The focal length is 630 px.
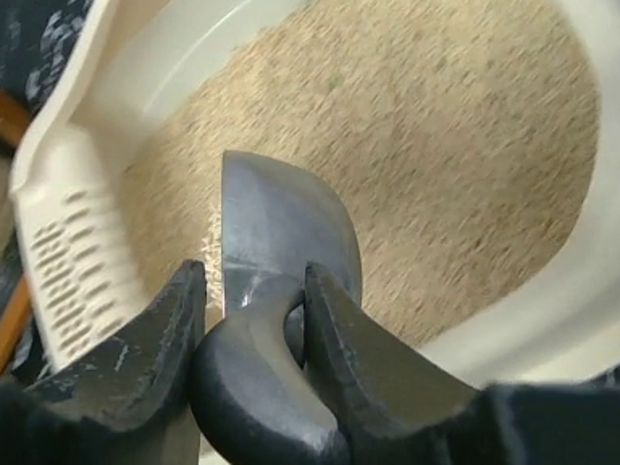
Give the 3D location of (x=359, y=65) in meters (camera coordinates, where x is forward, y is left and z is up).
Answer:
(0.379, -0.029, 0.101)

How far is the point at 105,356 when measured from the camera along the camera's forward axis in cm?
9.0

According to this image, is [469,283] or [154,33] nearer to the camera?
[469,283]

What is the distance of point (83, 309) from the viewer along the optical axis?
1.198 feet

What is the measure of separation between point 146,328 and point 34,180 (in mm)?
317

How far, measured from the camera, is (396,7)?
37.3cm

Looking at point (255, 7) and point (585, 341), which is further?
point (255, 7)

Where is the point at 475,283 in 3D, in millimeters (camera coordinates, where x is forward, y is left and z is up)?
(337, -86, -26)

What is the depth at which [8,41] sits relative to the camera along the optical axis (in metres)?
0.56

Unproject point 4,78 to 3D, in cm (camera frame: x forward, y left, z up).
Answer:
(55.7, 28.2, 14.2)

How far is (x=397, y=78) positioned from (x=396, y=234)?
0.09 metres

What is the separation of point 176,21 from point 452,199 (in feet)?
0.63

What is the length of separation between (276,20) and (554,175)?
197 millimetres

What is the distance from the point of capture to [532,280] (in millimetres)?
198

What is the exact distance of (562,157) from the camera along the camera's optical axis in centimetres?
32.1

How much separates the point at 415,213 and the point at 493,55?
94mm

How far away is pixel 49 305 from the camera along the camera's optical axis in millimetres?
374

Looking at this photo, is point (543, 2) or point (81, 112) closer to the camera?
point (543, 2)

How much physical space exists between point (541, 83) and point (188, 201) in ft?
0.77

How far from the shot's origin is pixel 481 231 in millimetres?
336

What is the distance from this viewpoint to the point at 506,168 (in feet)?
1.09

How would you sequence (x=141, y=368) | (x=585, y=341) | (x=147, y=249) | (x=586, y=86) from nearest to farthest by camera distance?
(x=141, y=368)
(x=585, y=341)
(x=586, y=86)
(x=147, y=249)

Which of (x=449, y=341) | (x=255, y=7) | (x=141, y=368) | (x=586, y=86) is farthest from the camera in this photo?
(x=255, y=7)
